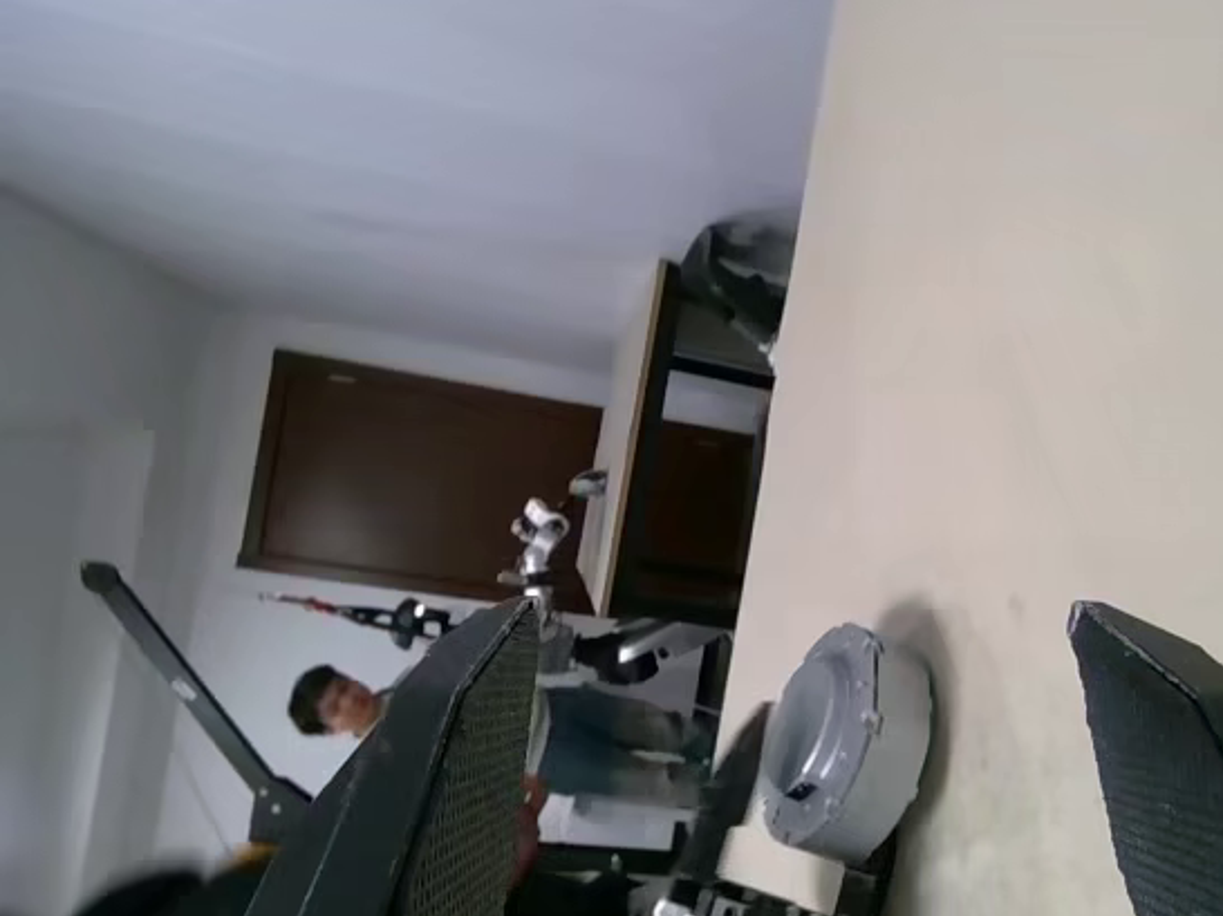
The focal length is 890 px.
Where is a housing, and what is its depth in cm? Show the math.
Location: (845, 733)
Endpoints: (814, 855), (877, 635)
Apparent span = sqrt((877 - 814)**2 + (855 - 635)**2) = 229 px
Physical span ~ 8.7 cm
Distance = focal length * physical span / apparent span = 890 * 8.7 / 229 = 33.8 cm
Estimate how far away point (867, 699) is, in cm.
32.6
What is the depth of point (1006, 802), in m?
0.286
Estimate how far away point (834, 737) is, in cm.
33.5
